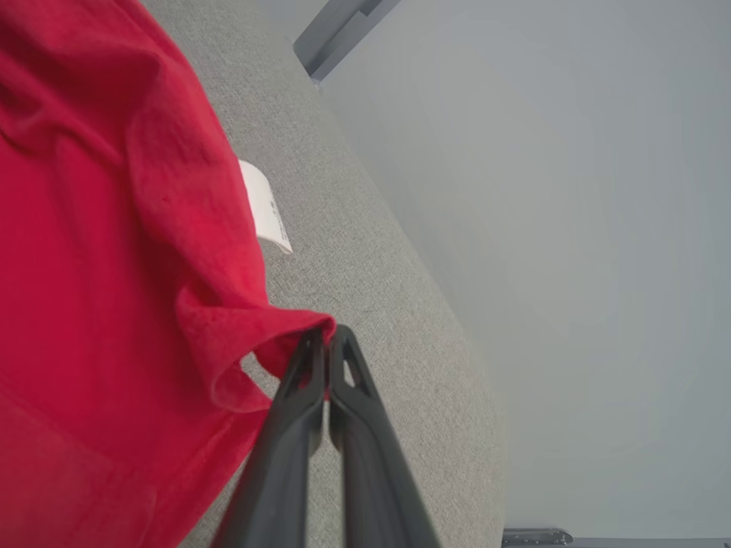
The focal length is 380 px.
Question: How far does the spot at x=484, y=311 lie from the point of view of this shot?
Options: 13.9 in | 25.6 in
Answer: 25.6 in

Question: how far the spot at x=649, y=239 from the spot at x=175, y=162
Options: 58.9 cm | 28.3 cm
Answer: 58.9 cm

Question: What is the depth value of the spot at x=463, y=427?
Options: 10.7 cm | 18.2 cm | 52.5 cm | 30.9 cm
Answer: 30.9 cm

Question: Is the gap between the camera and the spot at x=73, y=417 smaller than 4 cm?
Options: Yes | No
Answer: No

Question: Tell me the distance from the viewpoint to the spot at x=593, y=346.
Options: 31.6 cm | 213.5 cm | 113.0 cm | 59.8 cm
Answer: 59.8 cm

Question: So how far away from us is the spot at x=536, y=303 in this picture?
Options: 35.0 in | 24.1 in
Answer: 24.1 in

